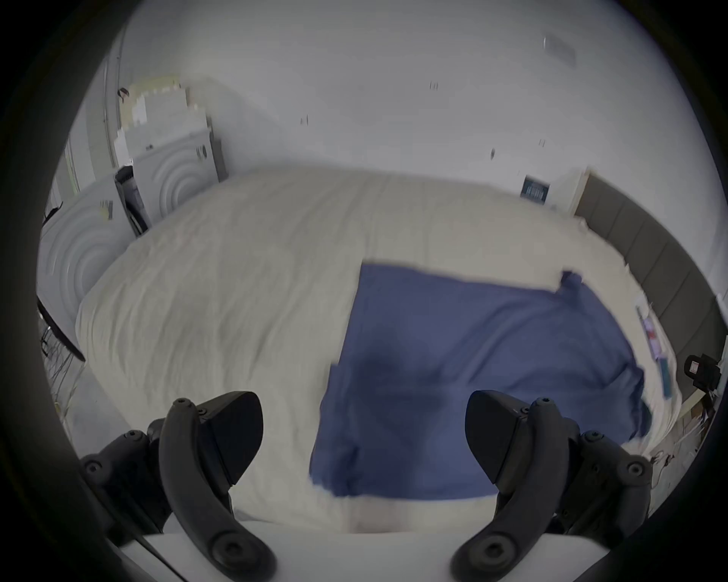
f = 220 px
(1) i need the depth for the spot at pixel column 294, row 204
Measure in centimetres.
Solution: ~59.3cm
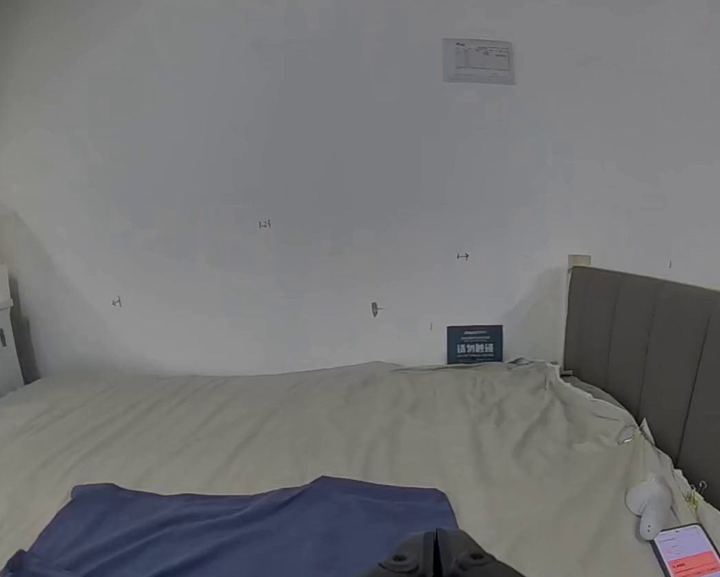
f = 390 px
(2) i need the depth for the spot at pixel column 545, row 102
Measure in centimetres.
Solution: ~106.7cm
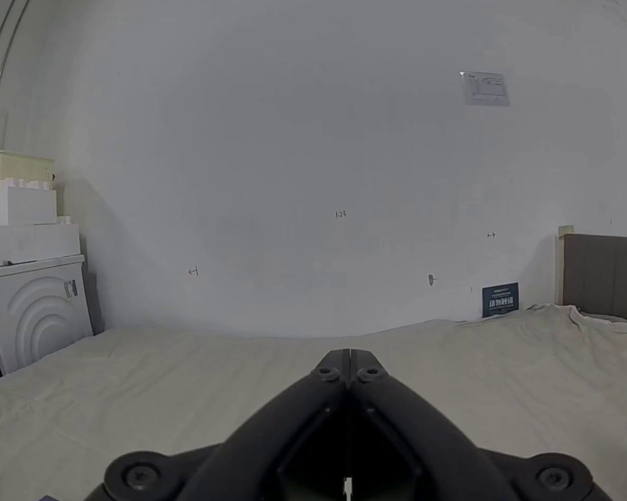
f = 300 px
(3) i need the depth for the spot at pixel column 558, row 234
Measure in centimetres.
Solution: ~98.6cm
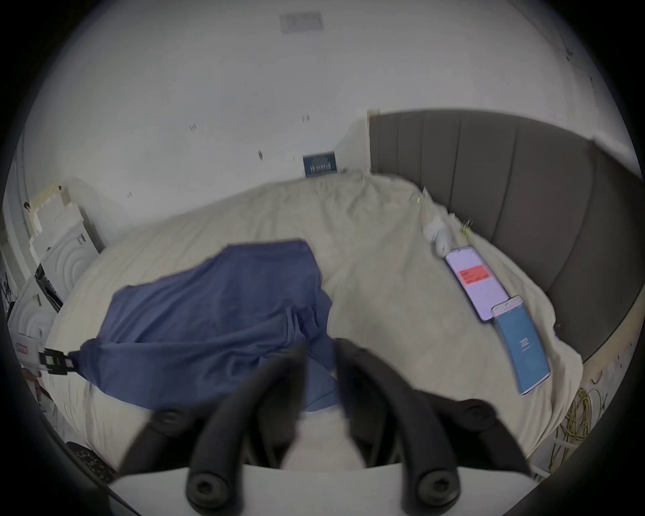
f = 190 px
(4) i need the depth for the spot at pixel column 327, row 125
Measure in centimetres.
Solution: ~85.0cm
